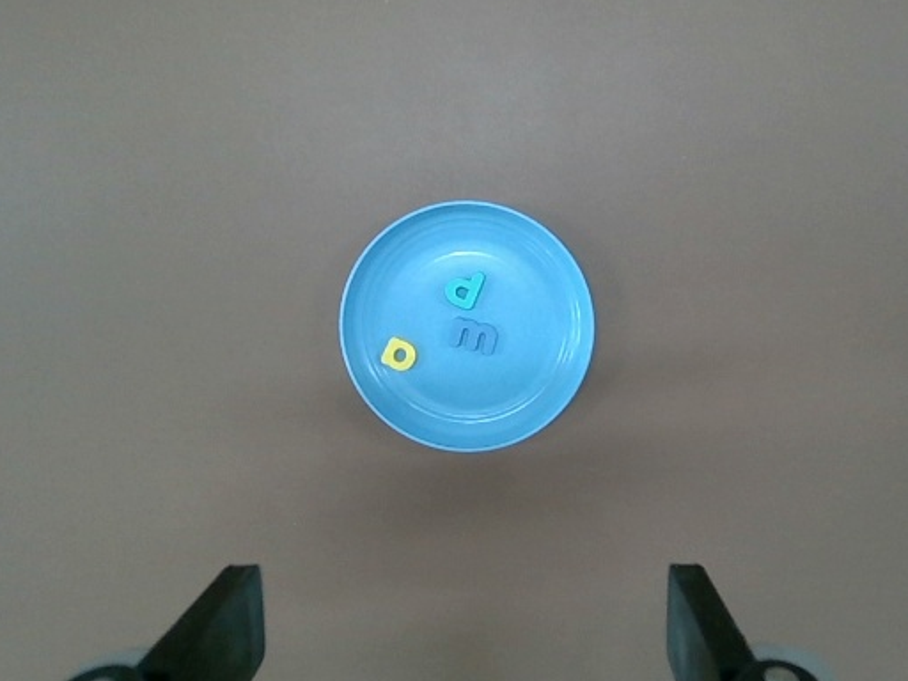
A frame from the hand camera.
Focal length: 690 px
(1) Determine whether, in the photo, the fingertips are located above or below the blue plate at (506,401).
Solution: Below
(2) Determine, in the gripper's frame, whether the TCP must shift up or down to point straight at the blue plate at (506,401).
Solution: Down
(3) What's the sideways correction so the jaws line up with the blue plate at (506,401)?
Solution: 6 millimeters right
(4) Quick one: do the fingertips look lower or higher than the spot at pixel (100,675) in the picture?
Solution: Higher
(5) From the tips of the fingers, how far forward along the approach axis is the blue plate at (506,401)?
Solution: Around 394 millimeters
